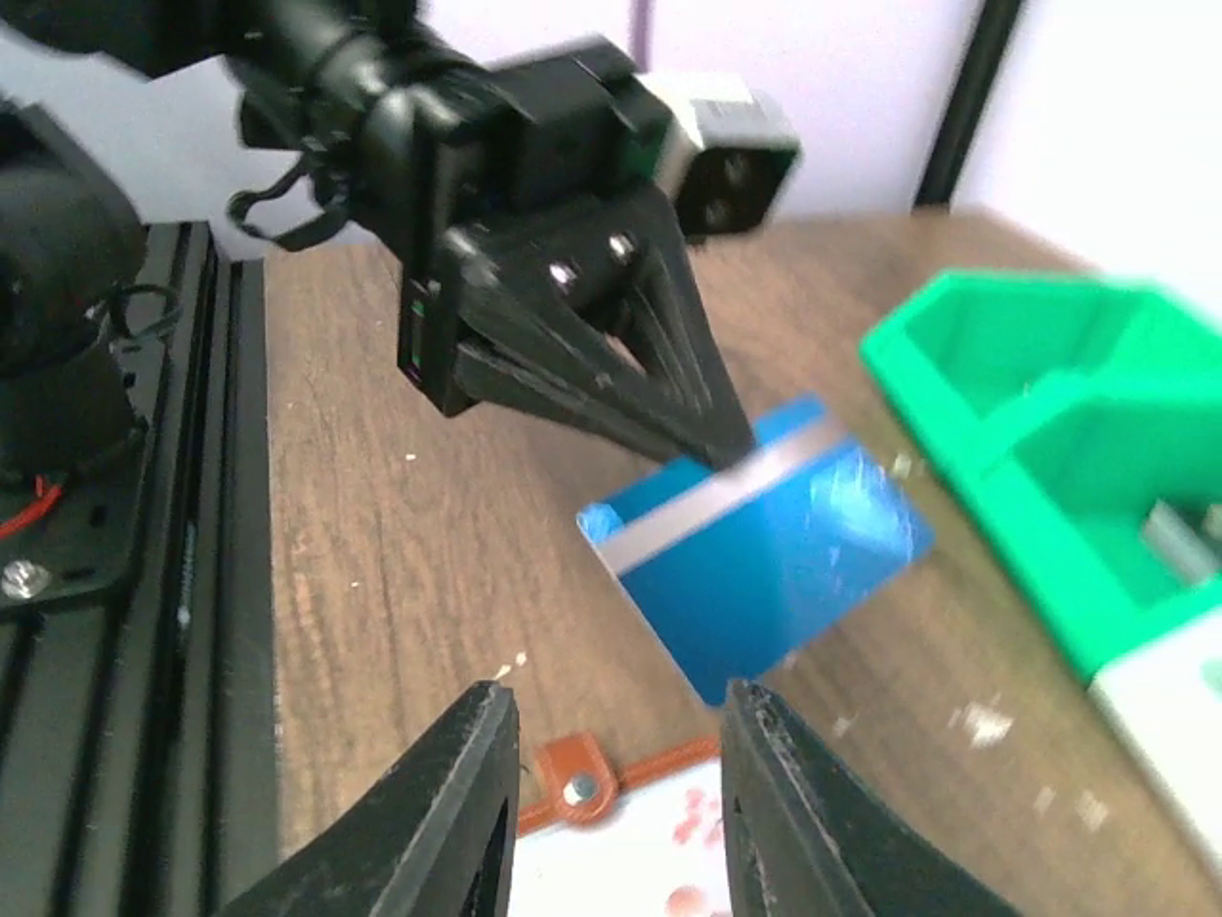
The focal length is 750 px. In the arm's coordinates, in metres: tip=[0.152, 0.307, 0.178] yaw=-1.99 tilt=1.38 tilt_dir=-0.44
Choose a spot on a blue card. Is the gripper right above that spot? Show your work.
Blue card: at (739, 562)
Spot straight below the gripper: below the image
Error right in the image ≈ 0.033 m
Error up in the image ≈ 0.074 m
Image right, in the arm's axes = (cos(yaw), sin(yaw)) = (cos(-1.99), sin(-1.99)) = (-0.407, -0.913)
Image up, in the arm's axes = (-sin(yaw), cos(yaw)) = (0.913, -0.407)
Move = error right × image right + error up × image up = 0.033 × (-0.407, -0.913) + 0.074 × (0.913, -0.407) = (0.054, -0.060) m
Target = tip + move = (0.152, 0.307) + (0.054, -0.060) = (0.206, 0.247) m
Length of the move = √(0.054² + (-0.060)²) = 0.081 m
Lined up (within 0.02 m)? 0.081 ≥ 0.02, so no
